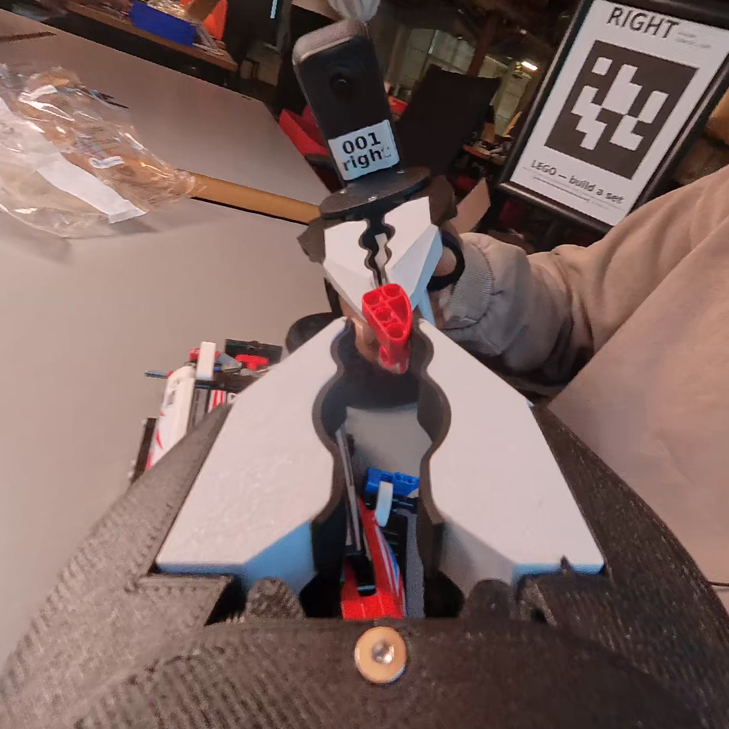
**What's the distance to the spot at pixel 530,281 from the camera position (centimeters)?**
Approx. 38.5 centimeters

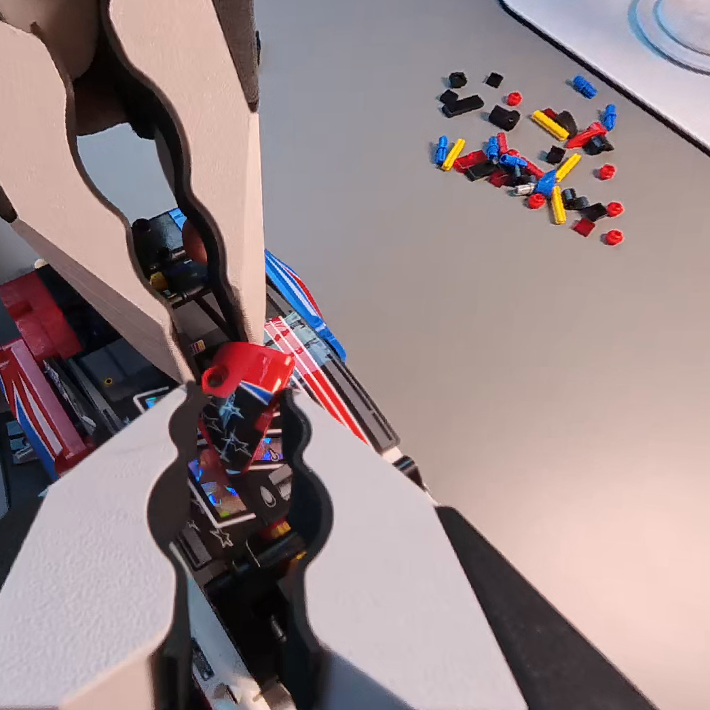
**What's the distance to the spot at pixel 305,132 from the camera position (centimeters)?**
Approx. 33.0 centimeters

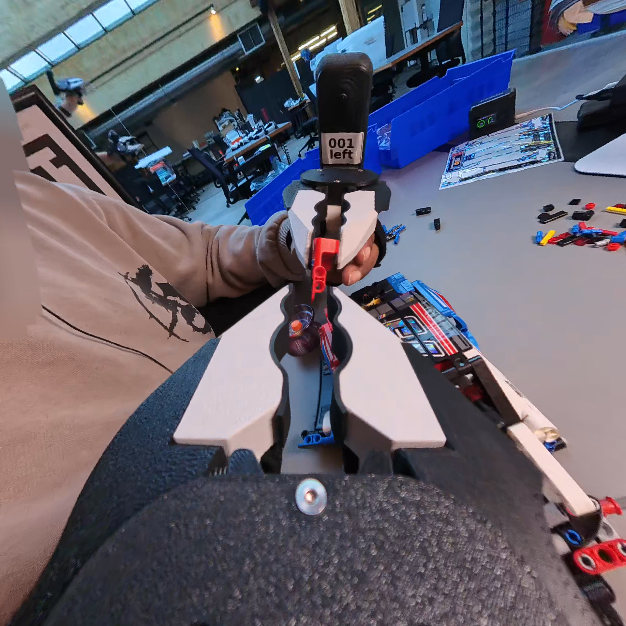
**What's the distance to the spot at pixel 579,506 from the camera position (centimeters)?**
Approx. 11.2 centimeters

